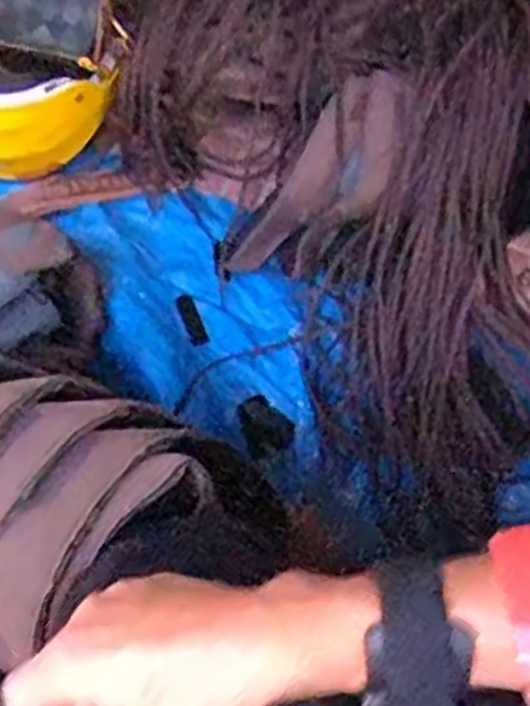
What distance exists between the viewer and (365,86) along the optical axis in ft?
2.74

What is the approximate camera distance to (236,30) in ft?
2.79

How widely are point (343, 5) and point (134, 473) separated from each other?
22.89 inches

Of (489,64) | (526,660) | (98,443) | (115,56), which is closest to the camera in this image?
(526,660)

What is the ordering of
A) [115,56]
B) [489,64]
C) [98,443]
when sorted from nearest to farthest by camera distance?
[98,443] < [489,64] < [115,56]

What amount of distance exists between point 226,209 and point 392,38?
0.23 meters

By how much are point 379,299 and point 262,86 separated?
9.57 inches

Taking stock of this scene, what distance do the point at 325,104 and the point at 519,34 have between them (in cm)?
18.3

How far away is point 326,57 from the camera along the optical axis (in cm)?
84.6

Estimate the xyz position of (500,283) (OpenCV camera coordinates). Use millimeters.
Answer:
(223, -64, 824)

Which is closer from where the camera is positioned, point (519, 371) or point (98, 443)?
point (98, 443)

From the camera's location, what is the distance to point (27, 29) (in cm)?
82.6

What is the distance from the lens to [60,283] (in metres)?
0.82

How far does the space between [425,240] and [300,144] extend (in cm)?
18.4

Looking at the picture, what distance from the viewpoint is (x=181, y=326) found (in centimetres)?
87.0

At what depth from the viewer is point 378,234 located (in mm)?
801

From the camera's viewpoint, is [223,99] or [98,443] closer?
[98,443]

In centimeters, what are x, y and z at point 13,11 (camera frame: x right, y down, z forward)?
(-22.7, -30.6, 82.2)

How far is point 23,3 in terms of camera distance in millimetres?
820

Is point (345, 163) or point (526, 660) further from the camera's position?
point (345, 163)

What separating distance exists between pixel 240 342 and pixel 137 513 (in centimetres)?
45.0

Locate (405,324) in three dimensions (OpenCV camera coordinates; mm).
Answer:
(131, -26, 811)

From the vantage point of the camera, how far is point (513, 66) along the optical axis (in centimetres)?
78.0
